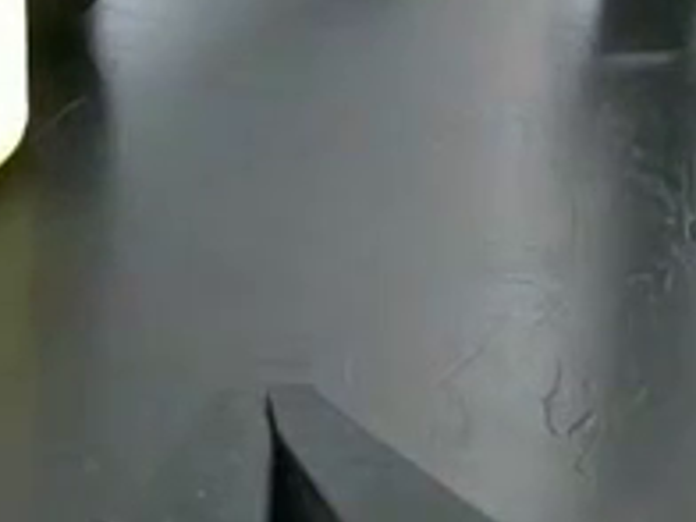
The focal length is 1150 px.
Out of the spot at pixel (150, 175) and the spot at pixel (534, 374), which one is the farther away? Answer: spot at pixel (150, 175)
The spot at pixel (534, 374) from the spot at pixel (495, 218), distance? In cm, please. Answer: 8.4
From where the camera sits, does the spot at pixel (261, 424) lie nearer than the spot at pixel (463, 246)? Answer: yep
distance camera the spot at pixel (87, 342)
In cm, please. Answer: 32.6
